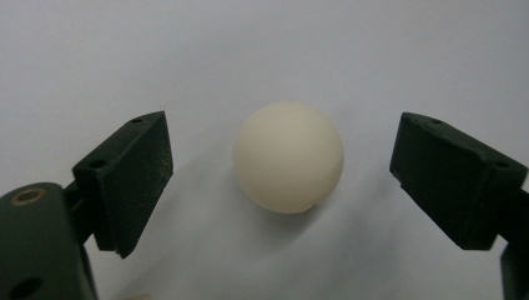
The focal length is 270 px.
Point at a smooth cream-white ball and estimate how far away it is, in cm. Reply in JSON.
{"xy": [288, 145], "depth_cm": 8.4}
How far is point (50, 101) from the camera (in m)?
0.123
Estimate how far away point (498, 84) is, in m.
0.142
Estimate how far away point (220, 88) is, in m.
0.129
